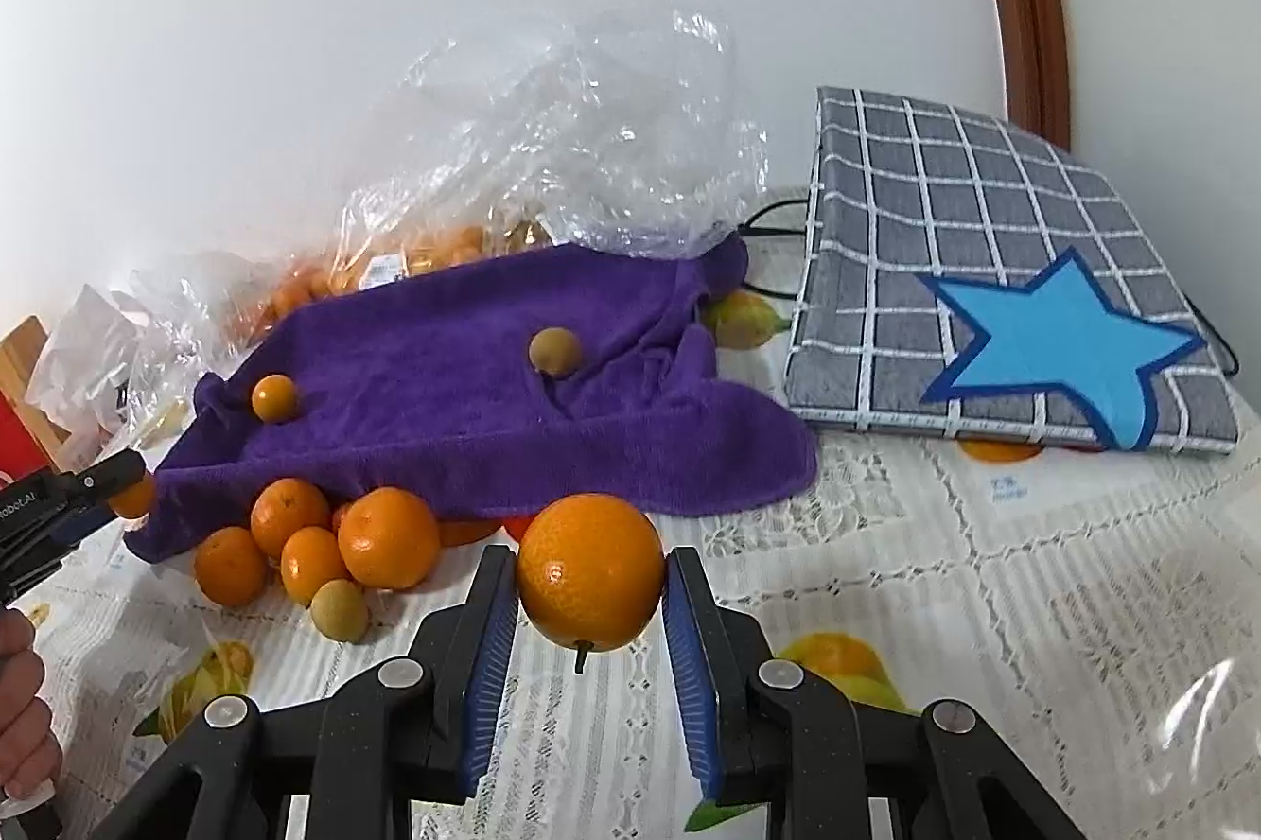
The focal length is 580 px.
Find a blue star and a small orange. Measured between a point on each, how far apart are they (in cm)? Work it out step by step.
Blue star: at (1054, 332), depth ≈ 21.4 cm
Small orange: at (387, 533), depth ≈ 21.5 cm
Gap in the image plane ≈ 31.5 cm
Depth gap = 21.5 - 21.4 = 0.1 cm
Total distance = √(gap in the image plane² + depth gap²) = √(31.5² + 0.1²) = 31.5 cm
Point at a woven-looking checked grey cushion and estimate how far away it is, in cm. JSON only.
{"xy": [918, 187], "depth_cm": 31.6}
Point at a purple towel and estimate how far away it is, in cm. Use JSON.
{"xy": [418, 388], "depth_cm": 35.1}
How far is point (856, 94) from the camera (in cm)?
37.5
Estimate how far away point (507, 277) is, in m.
0.41
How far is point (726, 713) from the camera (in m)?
0.07
